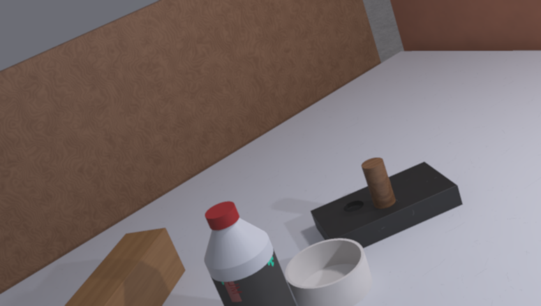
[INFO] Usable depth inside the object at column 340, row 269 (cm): 3.1
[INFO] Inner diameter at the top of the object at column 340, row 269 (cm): 7.9
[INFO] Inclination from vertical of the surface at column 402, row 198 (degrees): 90
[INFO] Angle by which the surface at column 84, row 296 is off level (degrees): 0
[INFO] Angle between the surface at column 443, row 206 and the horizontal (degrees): 90
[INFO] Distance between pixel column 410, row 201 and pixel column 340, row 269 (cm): 11.3
